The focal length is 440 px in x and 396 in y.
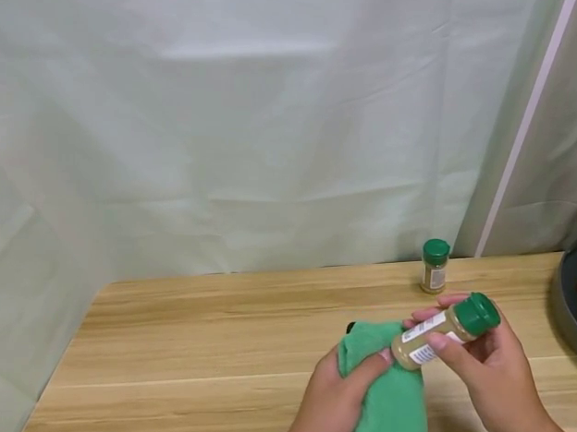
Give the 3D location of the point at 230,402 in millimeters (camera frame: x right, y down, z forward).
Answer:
(-67, 253, 573)

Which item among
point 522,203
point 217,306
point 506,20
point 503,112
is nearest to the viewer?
point 506,20

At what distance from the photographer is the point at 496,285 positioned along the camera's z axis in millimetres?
633

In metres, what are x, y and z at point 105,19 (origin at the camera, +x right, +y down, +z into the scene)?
(-0.174, -0.210, 0.438)

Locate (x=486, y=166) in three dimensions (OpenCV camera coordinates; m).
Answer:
(0.276, -0.075, 0.571)

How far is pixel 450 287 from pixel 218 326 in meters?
0.351

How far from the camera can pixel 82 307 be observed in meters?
0.725

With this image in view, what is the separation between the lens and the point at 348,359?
413mm

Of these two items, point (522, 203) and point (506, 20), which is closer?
point (506, 20)

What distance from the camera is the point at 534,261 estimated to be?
65.7 centimetres

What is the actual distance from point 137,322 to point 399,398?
44.5 centimetres

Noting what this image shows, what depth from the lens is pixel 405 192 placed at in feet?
1.977

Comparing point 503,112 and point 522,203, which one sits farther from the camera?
point 522,203

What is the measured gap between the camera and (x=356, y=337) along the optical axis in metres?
0.415

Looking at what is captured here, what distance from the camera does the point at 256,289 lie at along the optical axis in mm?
716

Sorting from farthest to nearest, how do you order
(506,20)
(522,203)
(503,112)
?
(522,203)
(503,112)
(506,20)

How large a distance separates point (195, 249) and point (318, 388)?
35.8 cm

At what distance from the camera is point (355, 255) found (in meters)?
0.705

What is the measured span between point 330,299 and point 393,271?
113 mm

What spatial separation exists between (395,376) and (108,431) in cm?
37.2

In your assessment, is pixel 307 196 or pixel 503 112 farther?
pixel 307 196

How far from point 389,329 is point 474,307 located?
9.4cm

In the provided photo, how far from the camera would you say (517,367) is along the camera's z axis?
1.183 ft
